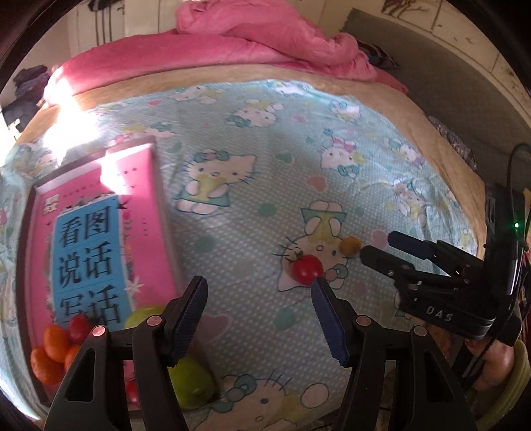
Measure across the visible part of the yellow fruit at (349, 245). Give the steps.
Actual size ≈ 2.5 cm
Endpoints: (343, 256), (355, 237)
Apparent size = sqrt((355 - 343)^2 + (256 - 237)^2) = 22 px
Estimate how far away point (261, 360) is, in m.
0.15
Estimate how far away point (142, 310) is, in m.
0.13
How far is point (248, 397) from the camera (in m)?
0.13
